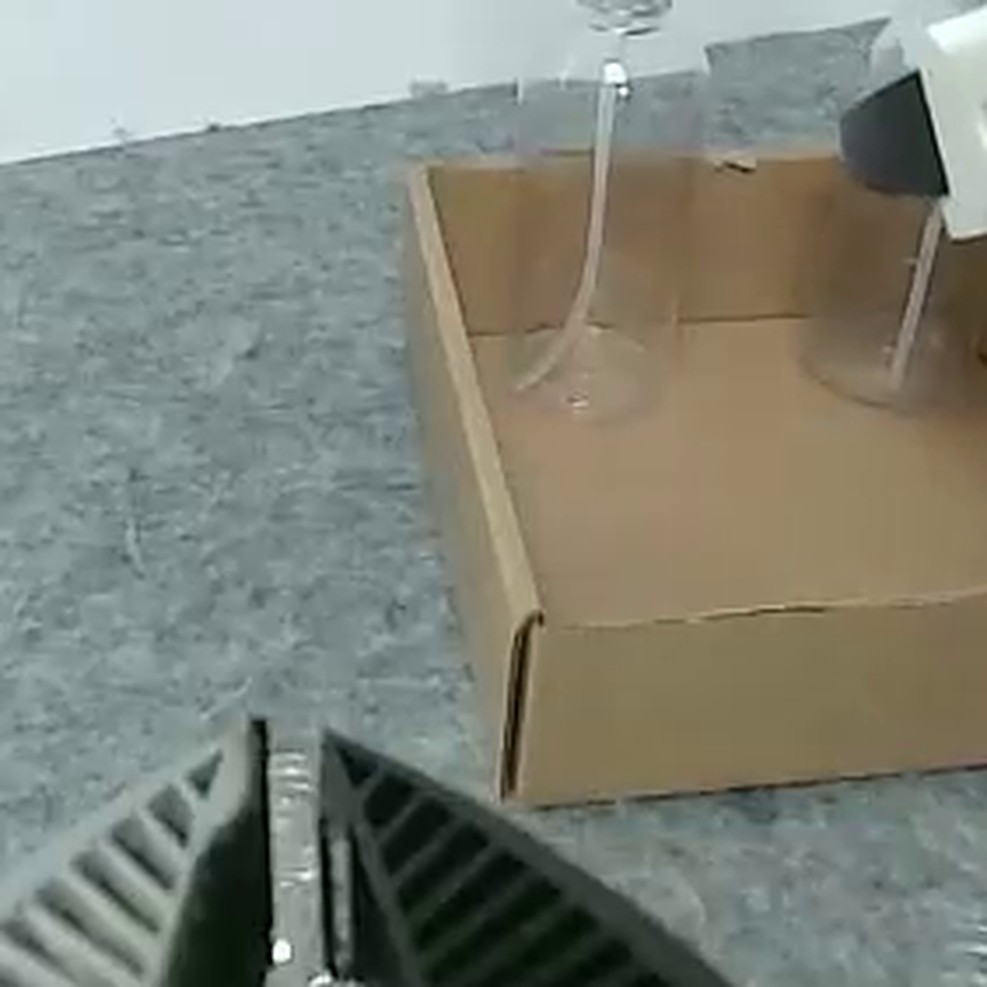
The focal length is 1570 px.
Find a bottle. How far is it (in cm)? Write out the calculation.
Pixel: (614, 113)
Endpoints: (523, 89), (705, 91)
Size in the image = √((705 − 523)² + (91 − 89)²) = 182 px
Physical size ≈ 5.0 cm
Depth = focal length × physical size ÷ size in the image = 1570 × 5.0 ÷ 182 = 43.1 cm
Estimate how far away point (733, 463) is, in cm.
44.9
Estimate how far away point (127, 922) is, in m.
0.104
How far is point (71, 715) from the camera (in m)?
0.373
